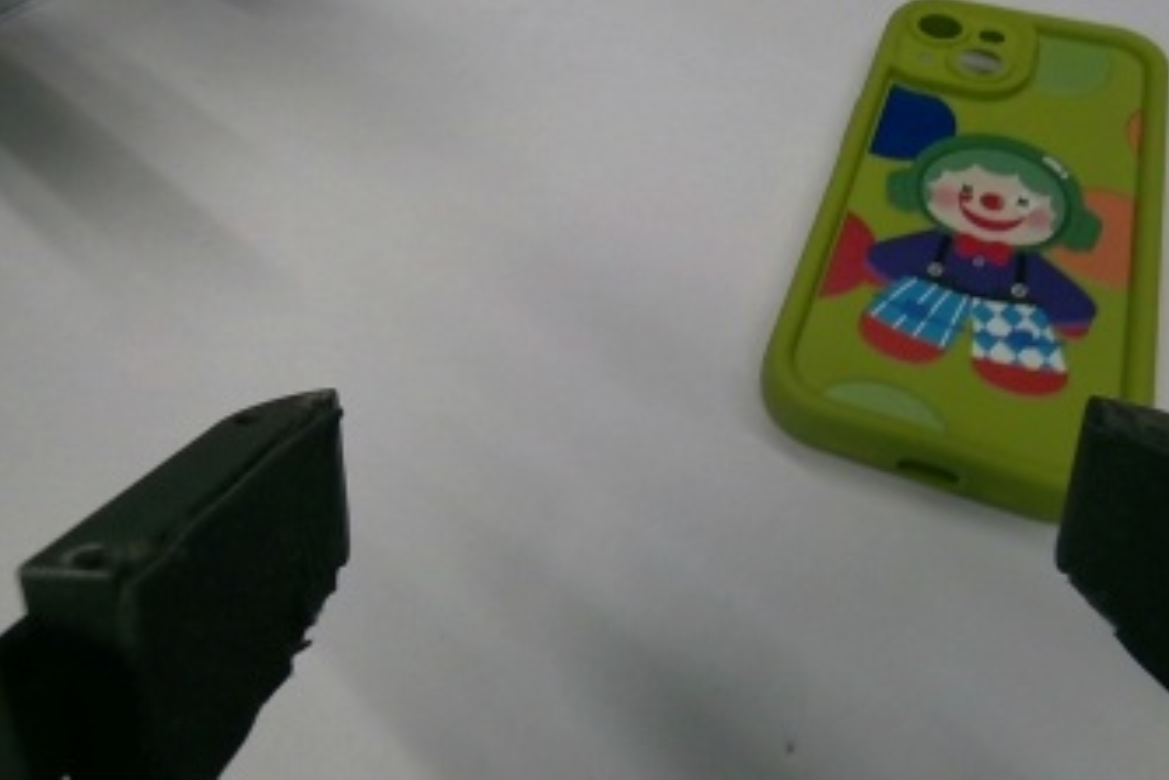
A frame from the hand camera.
- Before I do anything, I need to know how wide the green case is. Use centimetres. Roughly is fine.
- Just about 8 cm.
- Compute the depth of the green case in camera coordinates. Use centimetres. Roughly is fine.
- Roughly 17 cm from the viewpoint.
